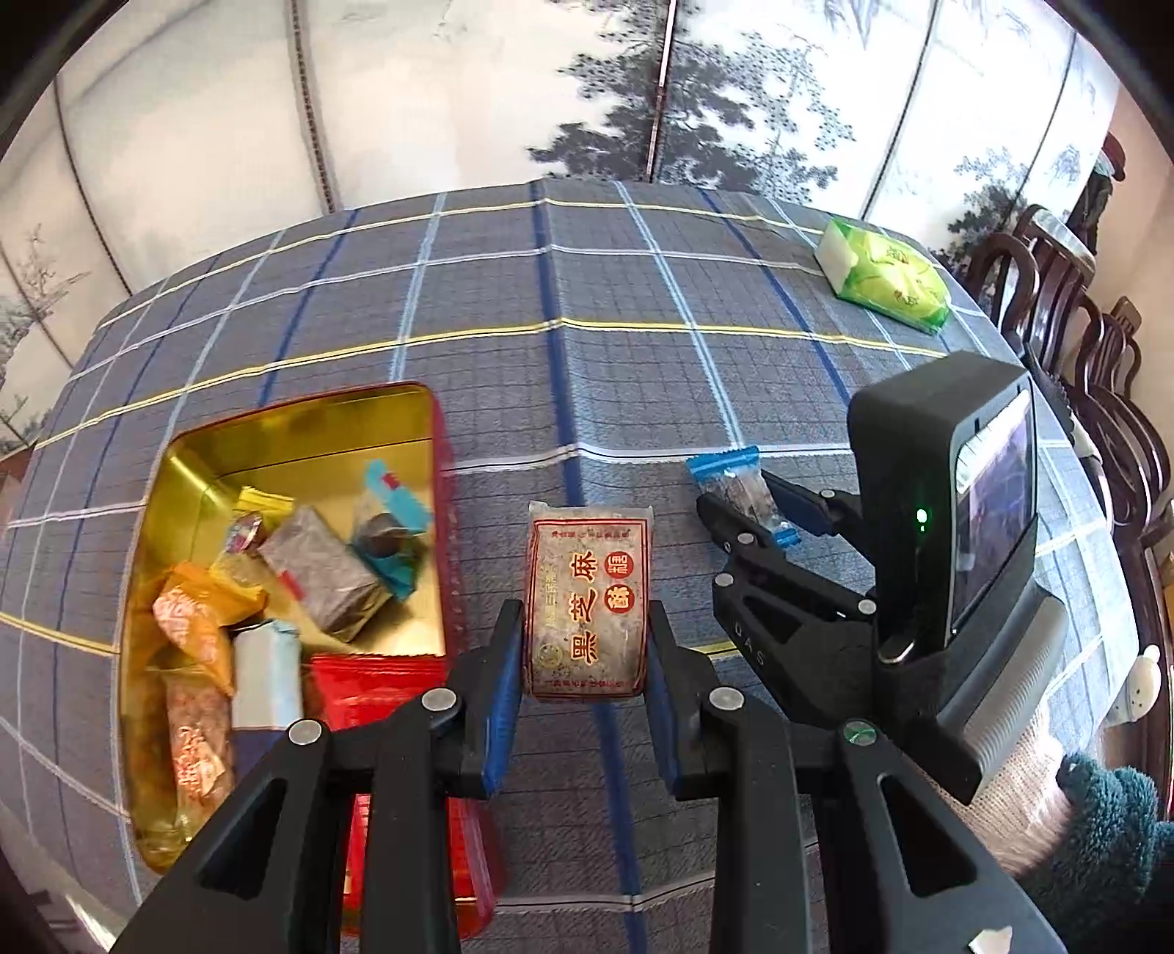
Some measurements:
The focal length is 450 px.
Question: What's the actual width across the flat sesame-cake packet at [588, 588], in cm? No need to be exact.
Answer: About 3 centimetres.

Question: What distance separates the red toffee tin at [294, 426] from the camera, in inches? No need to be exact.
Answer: About 8 inches.

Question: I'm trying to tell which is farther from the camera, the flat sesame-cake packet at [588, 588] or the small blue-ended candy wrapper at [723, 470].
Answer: The small blue-ended candy wrapper.

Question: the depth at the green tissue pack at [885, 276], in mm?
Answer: About 312 millimetres.

